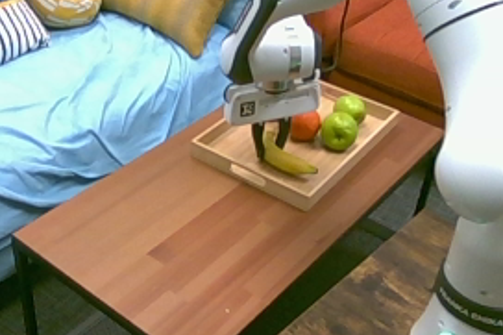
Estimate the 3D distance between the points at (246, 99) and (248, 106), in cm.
1.8
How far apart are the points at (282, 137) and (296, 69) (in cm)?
24.9
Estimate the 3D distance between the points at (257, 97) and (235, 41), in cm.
19.7
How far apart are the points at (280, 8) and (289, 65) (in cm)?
16.4
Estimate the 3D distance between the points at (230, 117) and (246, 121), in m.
0.038
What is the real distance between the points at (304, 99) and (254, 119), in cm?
11.0
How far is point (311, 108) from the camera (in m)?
1.478
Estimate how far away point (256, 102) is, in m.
1.435
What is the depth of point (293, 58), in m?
1.269
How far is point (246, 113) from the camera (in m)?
1.438
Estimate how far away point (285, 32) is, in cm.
128.0
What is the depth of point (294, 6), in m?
1.122
